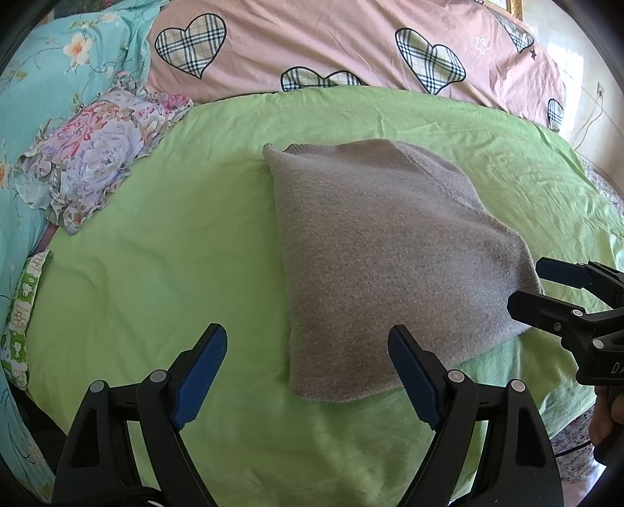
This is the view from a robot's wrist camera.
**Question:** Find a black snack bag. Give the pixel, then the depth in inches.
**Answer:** I can't see the black snack bag here.

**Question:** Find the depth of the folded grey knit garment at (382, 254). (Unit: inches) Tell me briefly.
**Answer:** Measured from the camera, the folded grey knit garment at (382, 254) is 6.3 inches away.

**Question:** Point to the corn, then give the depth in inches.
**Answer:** I don't see the corn anywhere in the frame.

